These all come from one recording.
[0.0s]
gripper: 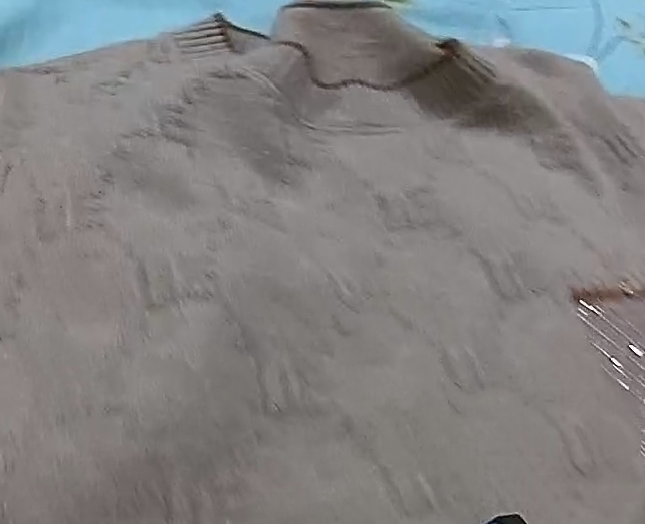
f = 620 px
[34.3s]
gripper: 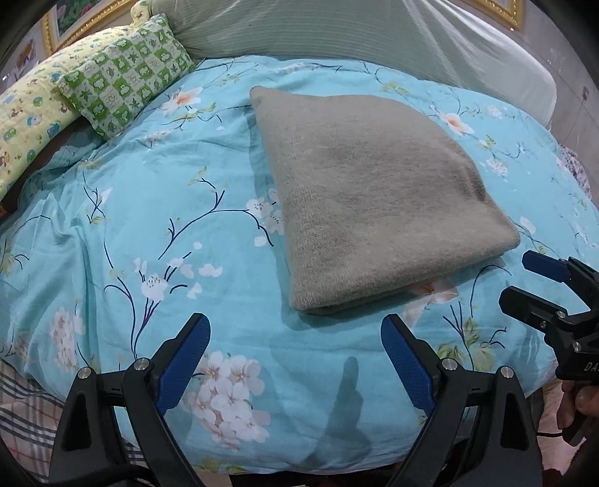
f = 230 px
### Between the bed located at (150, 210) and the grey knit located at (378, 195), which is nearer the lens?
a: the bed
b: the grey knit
b

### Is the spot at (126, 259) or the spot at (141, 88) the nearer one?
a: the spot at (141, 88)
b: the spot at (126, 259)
b

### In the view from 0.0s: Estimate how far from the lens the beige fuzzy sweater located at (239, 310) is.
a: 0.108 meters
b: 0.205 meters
b

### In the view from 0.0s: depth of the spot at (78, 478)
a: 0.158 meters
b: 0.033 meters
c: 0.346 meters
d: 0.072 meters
a

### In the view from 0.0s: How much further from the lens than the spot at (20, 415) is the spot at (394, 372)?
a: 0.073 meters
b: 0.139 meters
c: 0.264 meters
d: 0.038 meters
d

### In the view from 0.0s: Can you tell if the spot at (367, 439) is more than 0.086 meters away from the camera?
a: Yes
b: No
a

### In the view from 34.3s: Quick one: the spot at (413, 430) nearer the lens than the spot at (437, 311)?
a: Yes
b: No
a

